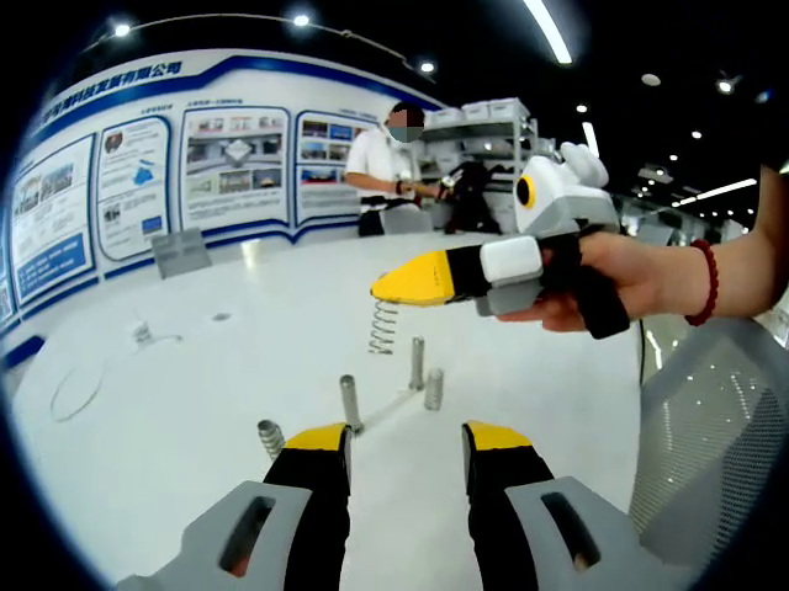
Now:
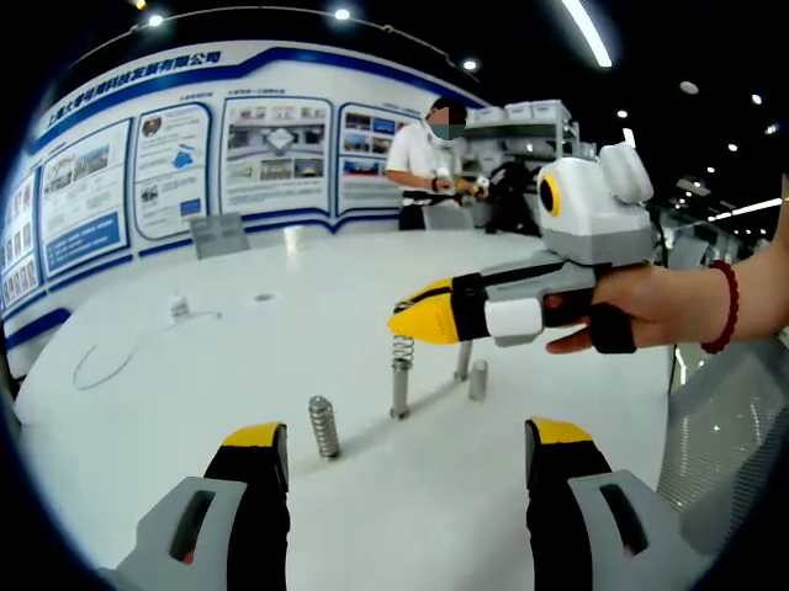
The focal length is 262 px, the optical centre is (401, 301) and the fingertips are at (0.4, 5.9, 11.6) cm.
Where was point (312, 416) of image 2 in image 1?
[263, 440]
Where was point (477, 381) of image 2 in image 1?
[434, 389]
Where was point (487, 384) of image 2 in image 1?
[444, 392]
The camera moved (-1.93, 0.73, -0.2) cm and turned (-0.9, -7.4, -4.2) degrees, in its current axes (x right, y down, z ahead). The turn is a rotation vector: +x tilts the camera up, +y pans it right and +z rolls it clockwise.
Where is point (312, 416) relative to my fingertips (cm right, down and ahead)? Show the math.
In image 1: (263, 440)
Lens distortion: too large to triangulate
Depth ≈ 14.8 cm
Right of the camera ≈ -5.6 cm
Down from the camera ≈ 7.3 cm
From the fingertips = (right, down, depth) − fingertips = (-5.6, 7.3, 14.8) − (0.4, 5.9, 11.6) = (-6.0, 1.4, 3.2) cm
Would the fingertips close on that exact spot? no
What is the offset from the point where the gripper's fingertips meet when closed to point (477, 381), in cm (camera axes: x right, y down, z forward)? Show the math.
In image 1: (434, 389)
Lens distortion: too large to triangulate
Depth ≈ 24.4 cm
Right of the camera ≈ 7.6 cm
Down from the camera ≈ 7.9 cm
From the fingertips = (right, down, depth) − fingertips = (7.6, 7.9, 24.4) − (0.4, 5.9, 11.6) = (7.2, 2.0, 12.8) cm
Would the fingertips close on that exact spot? no
